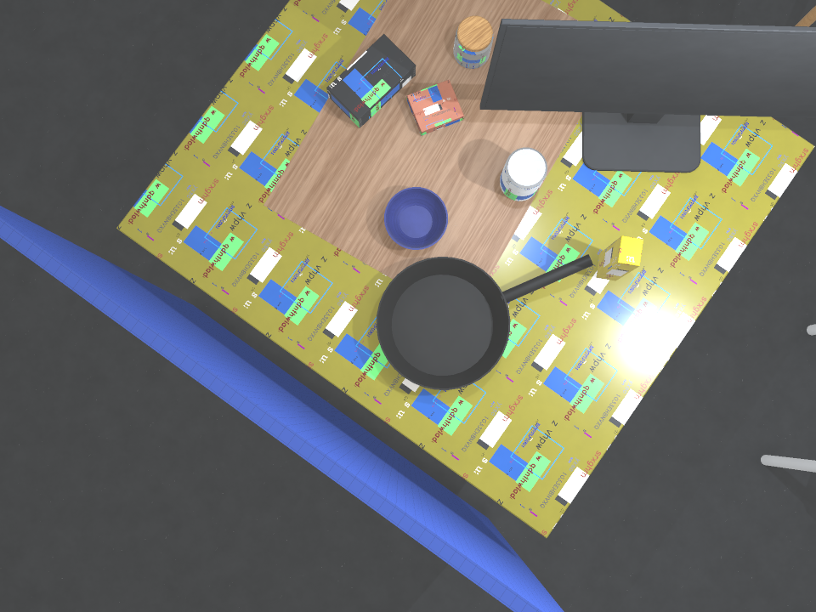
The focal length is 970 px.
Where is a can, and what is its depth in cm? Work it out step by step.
Pixel: (523, 173)
Edge pixels: (505, 165), (541, 183)
Size in the image = sqrt((541 - 505)^2 + (183 - 165)^2) = 40 px
Physical size: about 7.0 cm
Distance from the camera = focal length * physical size / size in the image = 970 * 7.0 / 40 = 169.8 cm
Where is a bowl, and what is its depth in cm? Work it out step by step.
Pixel: (416, 218)
Edge pixels: (384, 218), (447, 218)
Size in the image = 447 - 384 = 63 px
Physical size: about 11.5 cm
Distance from the camera = focal length * physical size / size in the image = 970 * 11.5 / 63 = 177.1 cm
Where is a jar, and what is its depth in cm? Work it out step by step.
Pixel: (473, 42)
Edge pixels: (469, 68), (477, 16)
Size in the image = sqrt((477 - 469)^2 + (68 - 16)^2) = 53 px
Physical size: about 9.9 cm
Distance from the camera = focal length * physical size / size in the image = 970 * 9.9 / 53 = 181.2 cm
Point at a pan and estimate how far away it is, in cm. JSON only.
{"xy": [450, 320], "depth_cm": 178.2}
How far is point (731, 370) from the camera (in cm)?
266.6
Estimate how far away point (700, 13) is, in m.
2.78
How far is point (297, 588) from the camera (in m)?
2.60
